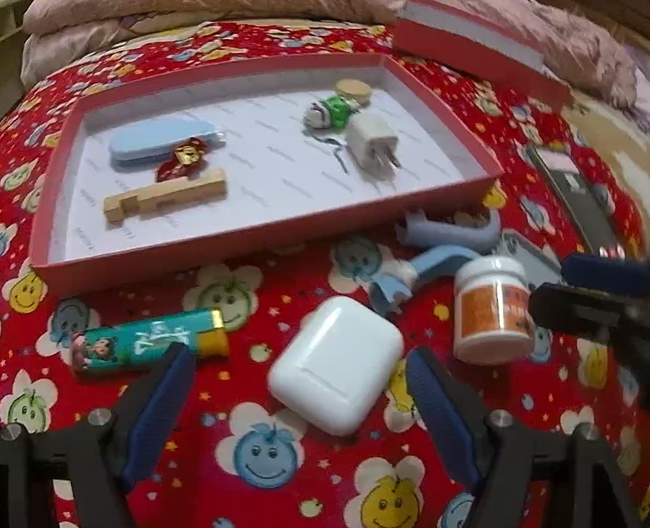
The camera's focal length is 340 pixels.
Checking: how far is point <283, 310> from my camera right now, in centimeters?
It's 16.0 cm away.

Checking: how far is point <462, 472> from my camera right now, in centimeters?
It's 6.7 cm away.

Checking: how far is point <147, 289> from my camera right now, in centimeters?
It's 15.4 cm away.

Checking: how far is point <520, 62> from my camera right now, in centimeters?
It's 34.5 cm away.

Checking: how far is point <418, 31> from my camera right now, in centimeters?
It's 36.7 cm away.

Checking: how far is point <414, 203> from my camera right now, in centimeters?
It's 17.7 cm away.

